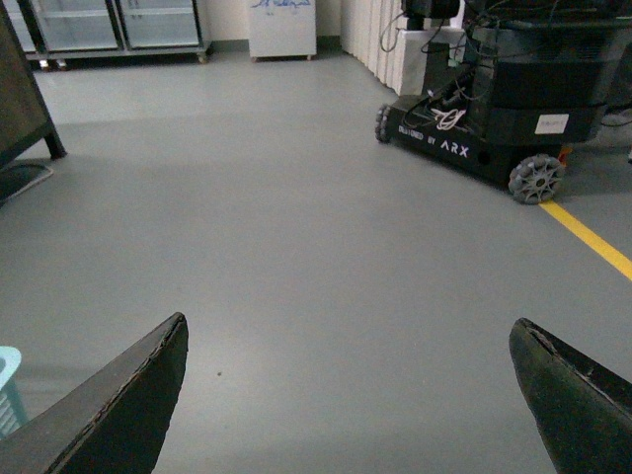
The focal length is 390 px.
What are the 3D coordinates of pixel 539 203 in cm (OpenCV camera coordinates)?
(71.9, -12.2, 125.7)

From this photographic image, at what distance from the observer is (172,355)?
8.9cm

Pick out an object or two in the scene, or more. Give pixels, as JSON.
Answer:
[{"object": "basket", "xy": [8, 390]}]

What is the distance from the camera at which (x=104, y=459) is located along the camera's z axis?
0.221 ft

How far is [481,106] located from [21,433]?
4.324 feet

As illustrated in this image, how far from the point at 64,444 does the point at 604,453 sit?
9.3 cm

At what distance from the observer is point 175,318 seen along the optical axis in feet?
0.30

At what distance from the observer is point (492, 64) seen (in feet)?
3.57

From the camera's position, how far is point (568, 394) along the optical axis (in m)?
0.08

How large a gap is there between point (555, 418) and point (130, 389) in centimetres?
8.7

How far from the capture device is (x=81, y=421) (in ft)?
0.21

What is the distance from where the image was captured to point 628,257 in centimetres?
100.4

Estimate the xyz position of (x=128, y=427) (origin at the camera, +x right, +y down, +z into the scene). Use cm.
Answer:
(-3.5, 3.5, 7.4)

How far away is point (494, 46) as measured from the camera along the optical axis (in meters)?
1.07
